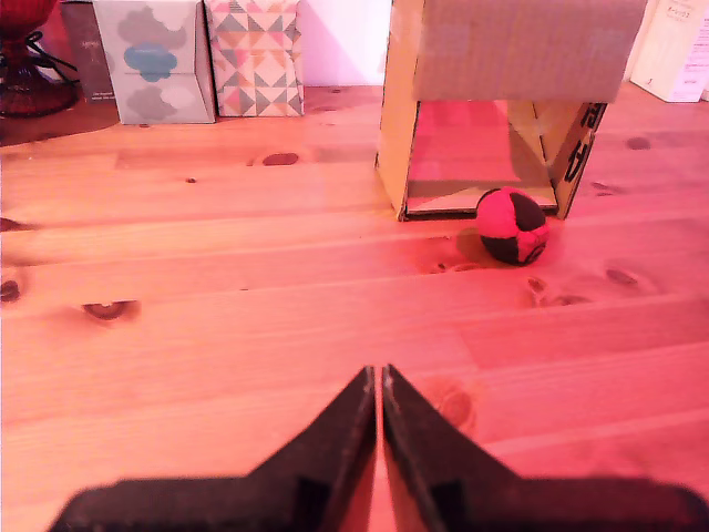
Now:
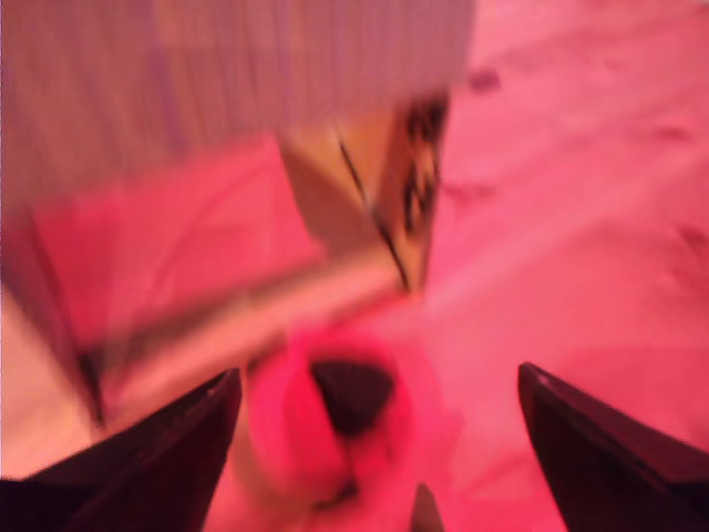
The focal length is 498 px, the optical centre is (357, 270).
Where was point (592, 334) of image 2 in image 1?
[653, 252]
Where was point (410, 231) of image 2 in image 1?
[567, 178]
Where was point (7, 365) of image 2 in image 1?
[364, 186]
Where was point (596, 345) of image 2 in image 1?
[654, 256]
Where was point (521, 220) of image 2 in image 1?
[634, 205]
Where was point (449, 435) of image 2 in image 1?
[562, 259]
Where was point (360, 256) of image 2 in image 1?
[538, 190]
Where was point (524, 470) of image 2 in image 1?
[595, 278]
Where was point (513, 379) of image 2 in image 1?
[602, 254]
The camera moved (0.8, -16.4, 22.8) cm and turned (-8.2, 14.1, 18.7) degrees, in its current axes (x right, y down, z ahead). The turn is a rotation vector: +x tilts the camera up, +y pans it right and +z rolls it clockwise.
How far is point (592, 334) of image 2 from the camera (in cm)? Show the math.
Same point in image 1: (653, 252)
Lens distortion: small
Corrected for the turn = (653, 252) rotated by (8.2, -14.1, -18.7) degrees = (483, 117)
Shift in y = 117 - 334 = -217 px
Pixels from centre = 117 - 270 = -153 px
Depth = (focal length · move down - pixels from centre · move ahead) / shift = (498 · (-16.4) - (-153) · 22.8) / (-217) = (-8167.2 - (-3488.4)) / (-217) = -4678.8 / (-217) = 21.6 cm
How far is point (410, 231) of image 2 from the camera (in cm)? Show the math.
Same point in image 1: (567, 178)
Lens distortion: small
Corrected for the turn = (567, 178) rotated by (8.2, -14.1, -18.7) degrees = (391, 68)
Shift in y = 68 - 231 = -163 px
Pixels from centre = 68 - 270 = -202 px
Depth = (focal length · move down - pixels from centre · move ahead) / shift = (498 · (-16.4) - (-202) · 22.8) / (-163) = (-8167.2 - (-4605.6)) / (-163) = -3561.6 / (-163) = 21.9 cm
